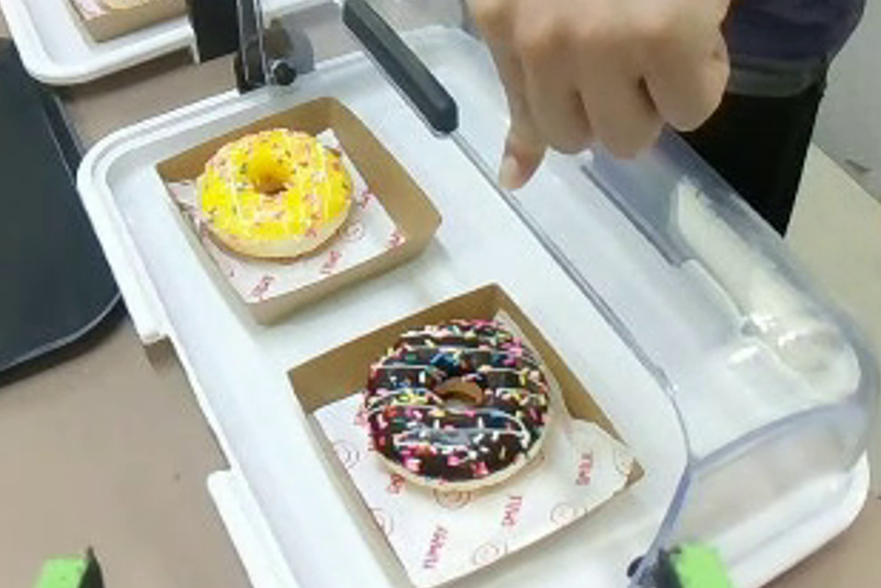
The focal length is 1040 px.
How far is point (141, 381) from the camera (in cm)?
57.9
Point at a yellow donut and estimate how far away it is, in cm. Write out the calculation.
Pixel: (272, 189)
Edges: (198, 194), (352, 194)
Apparent size = 352 − 198 = 154 px
True size ≈ 9.4 cm
Depth = focal length × true size / apparent size = 1040 × 9.4 / 154 = 63.5 cm
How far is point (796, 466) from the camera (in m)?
0.406
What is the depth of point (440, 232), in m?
0.613
